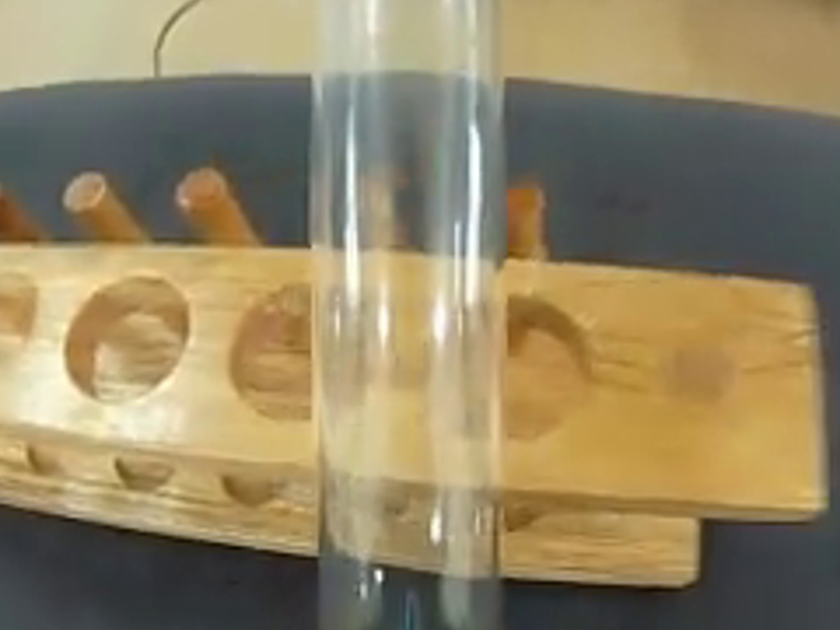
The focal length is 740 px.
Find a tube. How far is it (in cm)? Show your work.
Location: (404, 176)
Edges: (320, 525), (495, 525)
Span in pixels = 495 - 320 = 175 px
Physical span: about 2.2 cm
Depth = focal length * physical span / span in pixels = 740 * 2.2 / 175 = 9.3 cm
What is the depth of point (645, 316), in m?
0.10
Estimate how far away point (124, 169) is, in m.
0.23
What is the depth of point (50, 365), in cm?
10.9
